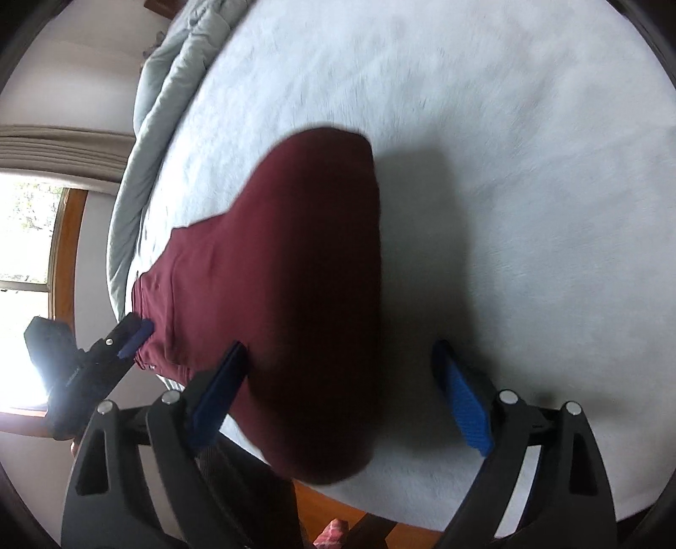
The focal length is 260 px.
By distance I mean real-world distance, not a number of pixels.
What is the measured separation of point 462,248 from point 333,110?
0.482 ft

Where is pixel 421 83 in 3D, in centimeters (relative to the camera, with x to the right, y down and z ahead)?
(5.3, -12.6, 12.7)

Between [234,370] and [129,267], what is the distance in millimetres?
955

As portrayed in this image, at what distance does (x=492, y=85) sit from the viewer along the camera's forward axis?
0.321 ft

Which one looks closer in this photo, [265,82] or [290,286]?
[290,286]

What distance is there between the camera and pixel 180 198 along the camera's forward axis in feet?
1.332

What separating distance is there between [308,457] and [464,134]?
0.593ft

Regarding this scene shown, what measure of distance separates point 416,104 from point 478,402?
160 mm

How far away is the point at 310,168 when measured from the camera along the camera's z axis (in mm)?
106

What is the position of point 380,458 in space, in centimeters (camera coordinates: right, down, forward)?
(2.7, 11.6, 13.7)

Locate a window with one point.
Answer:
(30, 245)

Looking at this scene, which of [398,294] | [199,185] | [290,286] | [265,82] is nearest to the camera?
[290,286]

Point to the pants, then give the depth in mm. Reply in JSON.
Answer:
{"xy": [295, 275], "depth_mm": 103}

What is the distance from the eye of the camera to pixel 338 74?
17.4 cm

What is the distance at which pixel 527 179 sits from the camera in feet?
0.303

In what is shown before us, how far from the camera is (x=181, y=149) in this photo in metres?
0.500

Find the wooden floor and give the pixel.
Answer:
[338, 507]

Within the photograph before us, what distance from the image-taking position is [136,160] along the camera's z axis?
57.9cm

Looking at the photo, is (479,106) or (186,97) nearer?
(479,106)

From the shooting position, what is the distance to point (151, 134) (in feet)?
1.862
